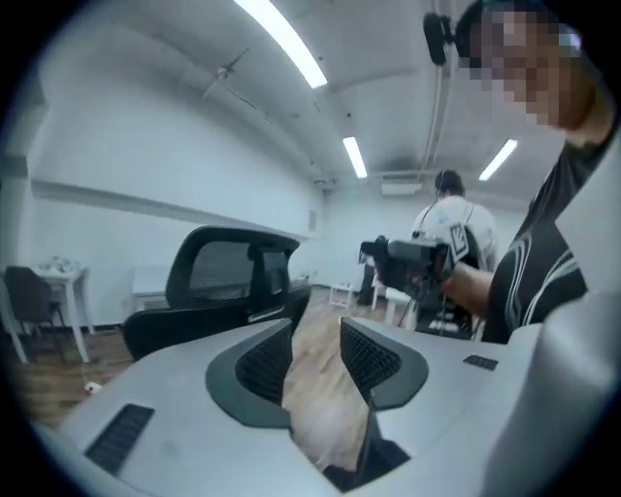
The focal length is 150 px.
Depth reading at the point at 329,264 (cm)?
412 centimeters

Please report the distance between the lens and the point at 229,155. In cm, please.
171 centimeters

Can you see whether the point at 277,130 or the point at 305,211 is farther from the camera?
the point at 305,211

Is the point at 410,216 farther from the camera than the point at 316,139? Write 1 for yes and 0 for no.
1

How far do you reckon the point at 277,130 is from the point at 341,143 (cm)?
121 centimeters

